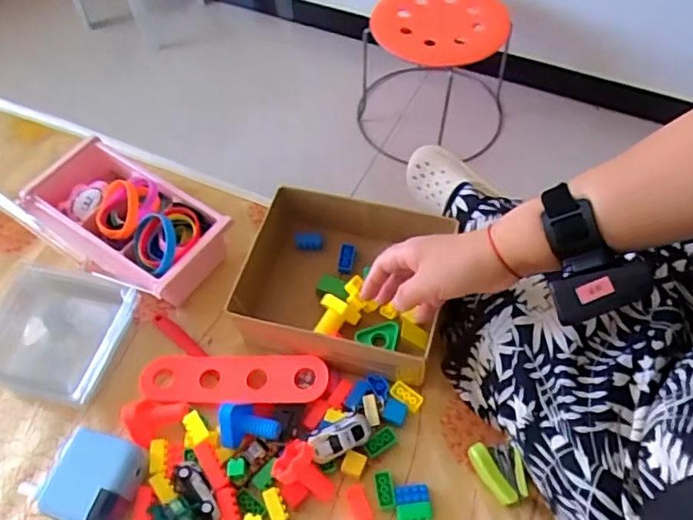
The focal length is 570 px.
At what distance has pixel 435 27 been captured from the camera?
3.490 ft

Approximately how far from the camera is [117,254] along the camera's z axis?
0.61 m

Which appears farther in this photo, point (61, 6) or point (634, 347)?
point (61, 6)

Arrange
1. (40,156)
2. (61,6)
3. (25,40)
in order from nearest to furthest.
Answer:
(40,156) → (61,6) → (25,40)

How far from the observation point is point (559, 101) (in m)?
1.28

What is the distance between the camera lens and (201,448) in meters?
0.55

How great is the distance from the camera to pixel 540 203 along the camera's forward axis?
0.43 metres

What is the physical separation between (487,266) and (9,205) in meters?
0.43

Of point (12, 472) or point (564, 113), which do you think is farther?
point (564, 113)

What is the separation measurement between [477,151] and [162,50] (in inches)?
35.03

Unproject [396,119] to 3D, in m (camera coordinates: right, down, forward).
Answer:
(0.113, -0.316, 1.283)

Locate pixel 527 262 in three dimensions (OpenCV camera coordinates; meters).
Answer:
(0.139, 0.002, 0.438)

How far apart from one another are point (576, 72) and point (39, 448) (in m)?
1.22

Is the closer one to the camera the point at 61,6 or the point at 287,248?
the point at 287,248

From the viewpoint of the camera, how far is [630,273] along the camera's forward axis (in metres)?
0.41

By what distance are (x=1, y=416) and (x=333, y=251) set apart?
395mm

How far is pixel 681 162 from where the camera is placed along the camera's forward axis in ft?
1.21

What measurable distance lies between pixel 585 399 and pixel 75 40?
161.1 cm

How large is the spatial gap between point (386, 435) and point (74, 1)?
55.96 inches

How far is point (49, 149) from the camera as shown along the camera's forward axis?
30.02 inches

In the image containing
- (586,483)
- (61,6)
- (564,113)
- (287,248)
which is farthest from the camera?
(61,6)

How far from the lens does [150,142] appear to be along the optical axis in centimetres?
195.1

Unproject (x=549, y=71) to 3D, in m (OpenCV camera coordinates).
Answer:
(0.446, -0.414, 1.254)
